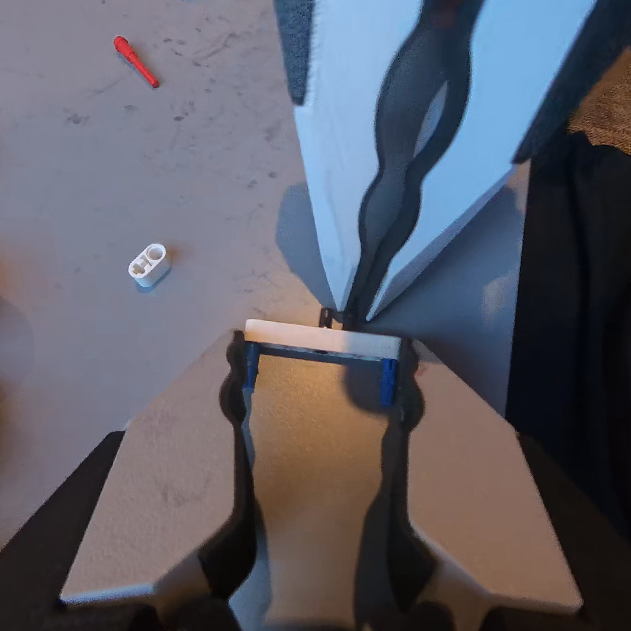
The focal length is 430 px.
* **shallower of the spot at column 482, row 479 and the spot at column 192, row 108:** The spot at column 482, row 479
* **camera range to the spot at column 125, row 196:** 7.0 inches
* **line length the spot at column 293, row 609 to the spot at column 125, row 196:** 6.4 inches
* **sensor-to-spot at column 435, row 54 distance:** 7.7 inches
